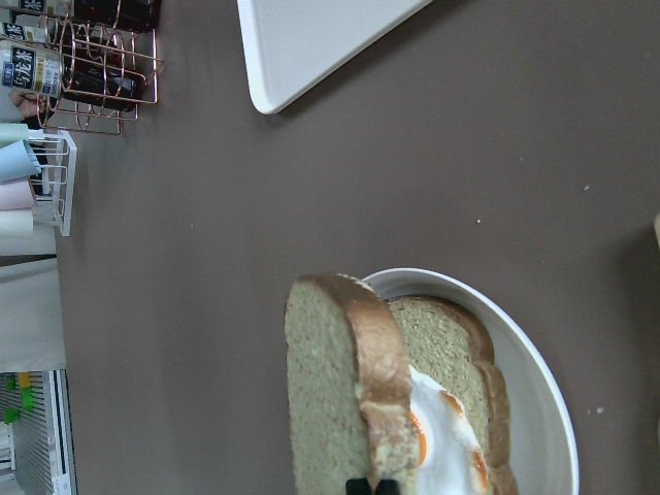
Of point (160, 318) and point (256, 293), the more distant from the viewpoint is point (160, 318).
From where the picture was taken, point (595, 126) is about 23.6 centimetres away.
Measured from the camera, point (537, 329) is 26.2 centimetres away.
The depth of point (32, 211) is 117.2 centimetres.
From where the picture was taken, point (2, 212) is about 104.6 centimetres away.
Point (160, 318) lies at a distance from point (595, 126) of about 62.3 centimetres.
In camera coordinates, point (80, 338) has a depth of 108.2 centimetres.
